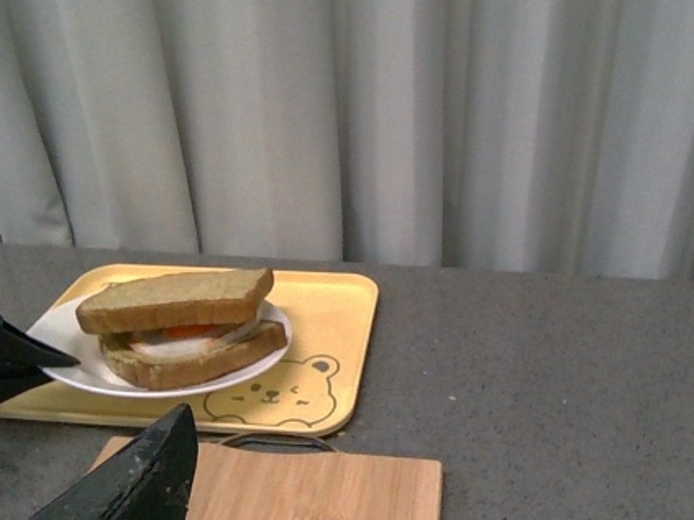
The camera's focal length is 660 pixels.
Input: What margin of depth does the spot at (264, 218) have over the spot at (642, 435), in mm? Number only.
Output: 250
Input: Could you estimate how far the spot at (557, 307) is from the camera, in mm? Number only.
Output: 639
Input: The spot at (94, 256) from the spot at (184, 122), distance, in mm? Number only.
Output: 194
